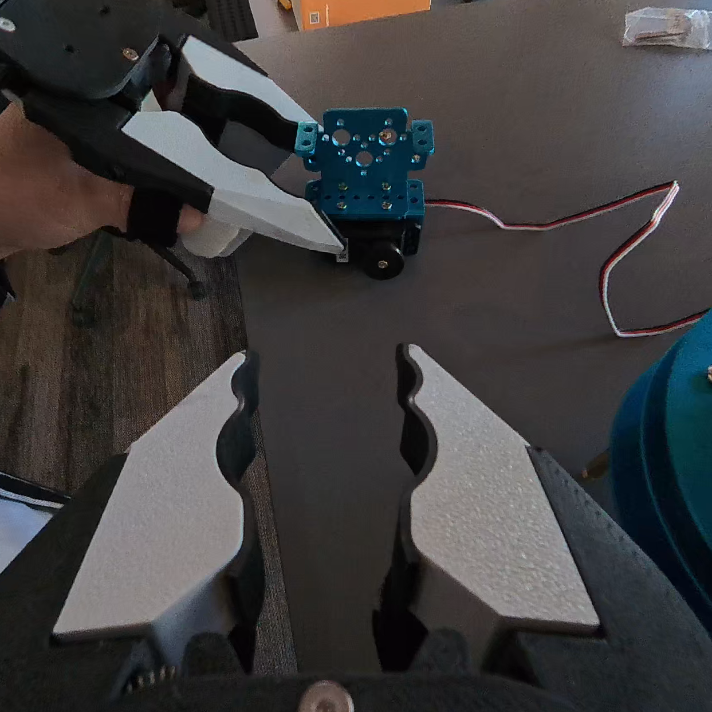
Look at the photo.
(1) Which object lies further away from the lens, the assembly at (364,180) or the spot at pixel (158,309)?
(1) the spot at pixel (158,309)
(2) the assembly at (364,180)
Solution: 1
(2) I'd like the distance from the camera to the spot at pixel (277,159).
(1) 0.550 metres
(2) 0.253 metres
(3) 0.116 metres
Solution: 2
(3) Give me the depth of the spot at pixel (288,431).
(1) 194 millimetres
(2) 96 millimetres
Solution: 1
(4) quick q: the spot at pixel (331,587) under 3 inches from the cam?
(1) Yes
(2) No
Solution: 2
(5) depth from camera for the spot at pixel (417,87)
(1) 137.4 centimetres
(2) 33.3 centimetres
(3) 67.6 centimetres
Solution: 2
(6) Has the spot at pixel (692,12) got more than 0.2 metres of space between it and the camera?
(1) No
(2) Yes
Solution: 2
